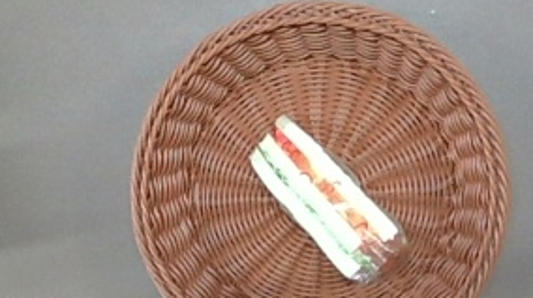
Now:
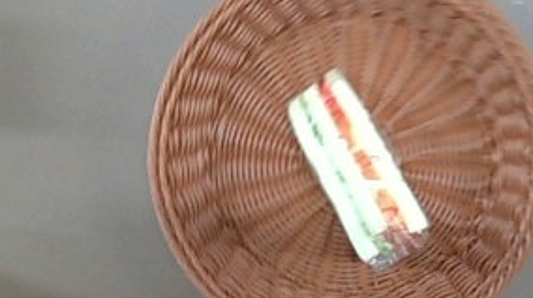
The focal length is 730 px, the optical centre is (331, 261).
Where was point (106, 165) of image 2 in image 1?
[102, 257]
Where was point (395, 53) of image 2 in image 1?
[333, 87]
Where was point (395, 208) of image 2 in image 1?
[364, 223]
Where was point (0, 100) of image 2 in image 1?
out of view
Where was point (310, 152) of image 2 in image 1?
[279, 194]
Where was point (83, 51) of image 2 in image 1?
[57, 160]
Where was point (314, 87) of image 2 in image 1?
[268, 136]
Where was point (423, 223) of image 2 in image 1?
[394, 230]
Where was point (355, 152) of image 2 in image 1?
[318, 183]
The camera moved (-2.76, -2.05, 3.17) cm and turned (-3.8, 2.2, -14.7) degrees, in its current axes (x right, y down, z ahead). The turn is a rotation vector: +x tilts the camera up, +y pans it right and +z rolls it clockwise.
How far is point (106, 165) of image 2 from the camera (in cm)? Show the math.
Same point in image 1: (102, 257)
Lens distortion: small
Without the rotation = (102, 257) rotated by (3.8, -2.2, 14.7) degrees = (85, 146)
Shift in x = 85 - 106 = -21 px
Pixels from centre = 85 - 331 = -246 px
Depth = (focal length * move right - pixels from centre * move ahead) / shift = (730 * (-2.76) - (-246) * 3.17) / (-21) = (-2014.8 - (-779.82)) / (-21) = -1234.98 / (-21) = 58.8 cm
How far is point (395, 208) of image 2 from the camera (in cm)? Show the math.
Same point in image 1: (364, 223)
Lens distortion: small
Without the rotation = (364, 223) rotated by (3.8, -2.2, 14.7) degrees = (351, 181)
Shift in x = 351 - 395 = -44 px
Pixels from centre = 351 - 331 = 20 px
Depth = (focal length * move right - pixels from centre * move ahead) / shift = (730 * (-2.76) - 20 * 3.17) / (-44) = (-2014.8 - 63.4) / (-44) = -2078.2 / (-44) = 47.2 cm
